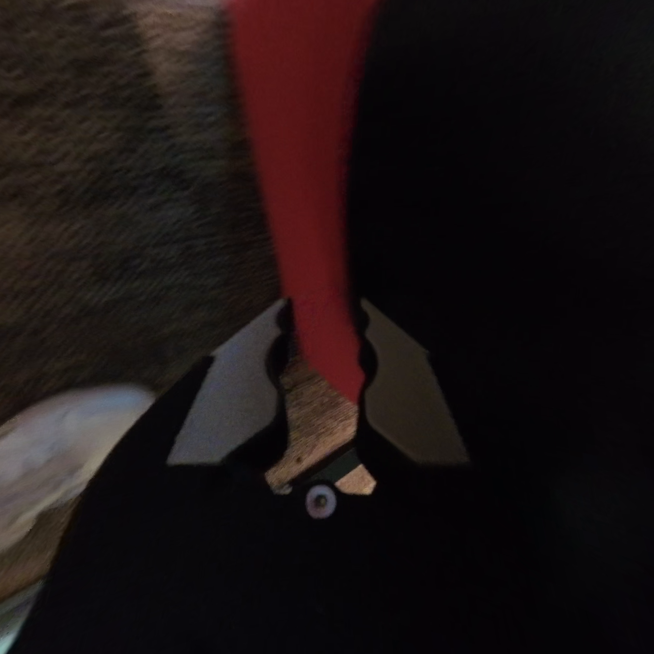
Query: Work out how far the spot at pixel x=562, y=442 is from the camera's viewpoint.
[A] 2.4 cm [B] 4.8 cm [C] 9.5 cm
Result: C
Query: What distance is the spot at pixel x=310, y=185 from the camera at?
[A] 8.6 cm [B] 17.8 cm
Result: B
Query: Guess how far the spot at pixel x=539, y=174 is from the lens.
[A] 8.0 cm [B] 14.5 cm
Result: A
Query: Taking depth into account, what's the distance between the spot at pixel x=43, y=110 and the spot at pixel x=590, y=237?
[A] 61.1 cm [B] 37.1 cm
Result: B
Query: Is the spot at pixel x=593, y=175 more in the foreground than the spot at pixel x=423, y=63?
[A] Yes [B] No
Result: A
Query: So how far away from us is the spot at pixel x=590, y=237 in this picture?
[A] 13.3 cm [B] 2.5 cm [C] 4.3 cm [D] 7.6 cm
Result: D
